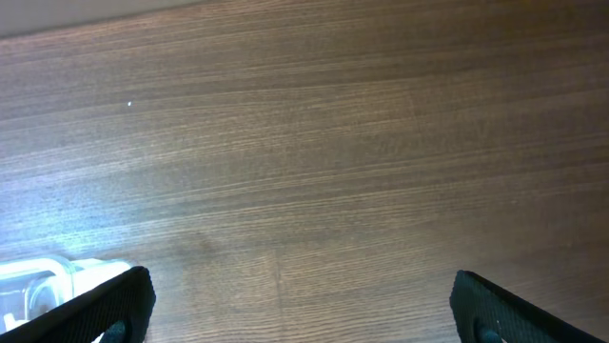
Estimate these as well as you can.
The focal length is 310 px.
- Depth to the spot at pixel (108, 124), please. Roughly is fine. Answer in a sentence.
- I'd say 33 centimetres.
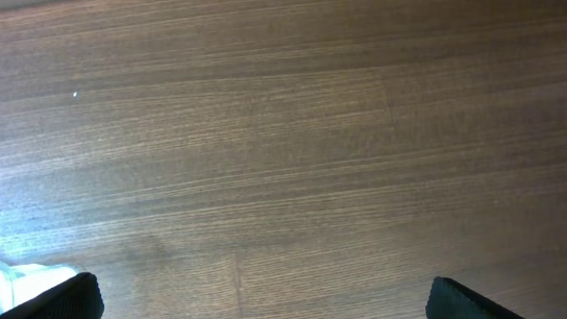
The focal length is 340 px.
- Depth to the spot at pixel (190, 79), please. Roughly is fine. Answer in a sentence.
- I'd say 33 centimetres.
